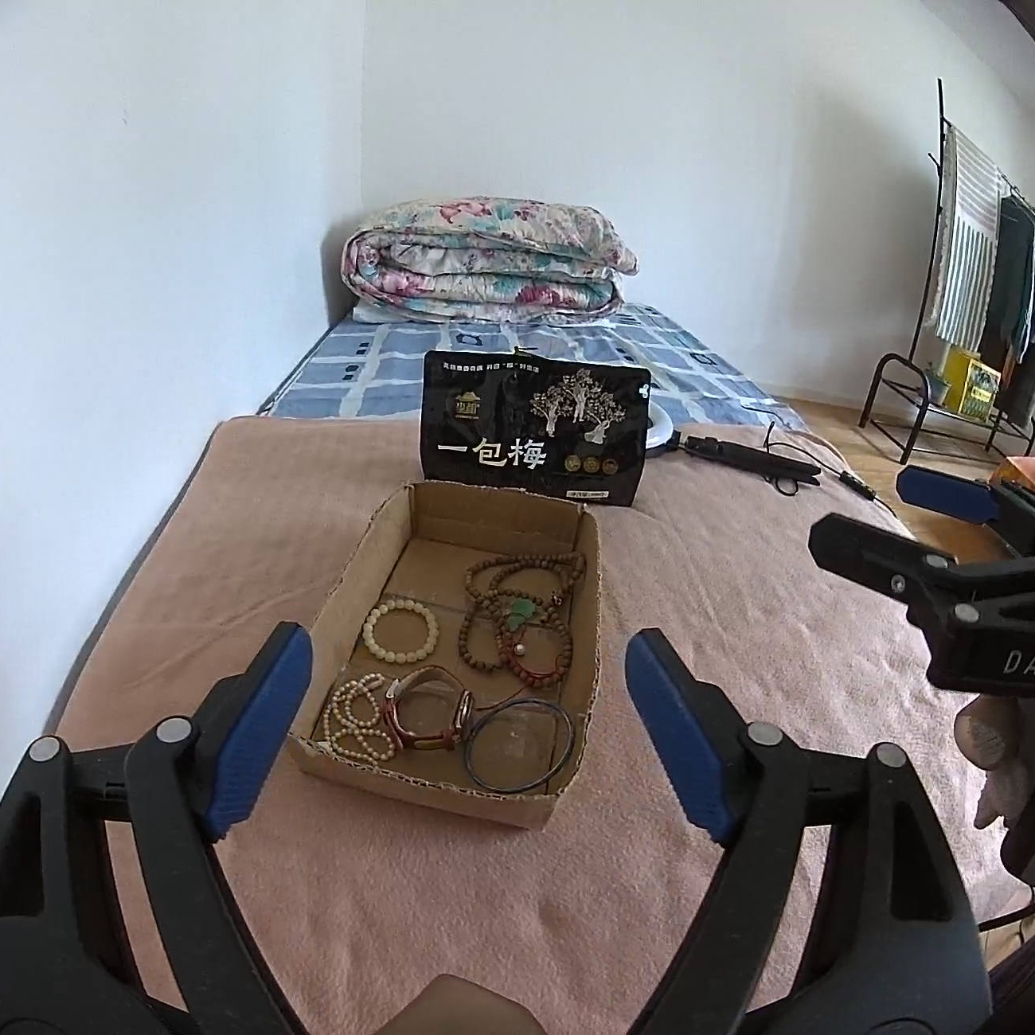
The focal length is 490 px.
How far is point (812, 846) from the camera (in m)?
0.200
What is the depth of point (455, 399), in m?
0.491
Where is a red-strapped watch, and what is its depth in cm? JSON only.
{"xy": [427, 709], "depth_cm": 31.0}
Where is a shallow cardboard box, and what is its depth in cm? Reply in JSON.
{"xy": [590, 622], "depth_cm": 32.2}
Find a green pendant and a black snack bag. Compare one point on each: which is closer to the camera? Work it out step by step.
Green pendant: at (522, 618), depth: about 37.6 cm
Black snack bag: at (534, 443), depth: about 50.1 cm
Comparison: 37.6 < 50.1
Closer: green pendant
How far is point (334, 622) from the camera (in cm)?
32.3
